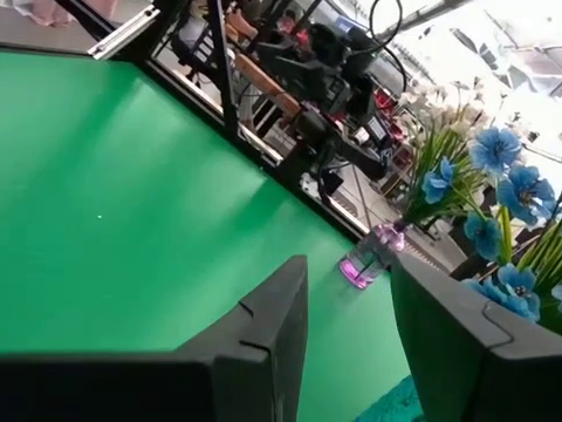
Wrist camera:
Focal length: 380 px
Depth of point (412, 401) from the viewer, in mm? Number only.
321
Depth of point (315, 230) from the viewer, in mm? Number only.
694
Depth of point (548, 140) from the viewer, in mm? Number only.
4317
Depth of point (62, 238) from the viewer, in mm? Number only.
302
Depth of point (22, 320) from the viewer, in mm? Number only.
234
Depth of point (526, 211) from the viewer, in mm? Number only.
214
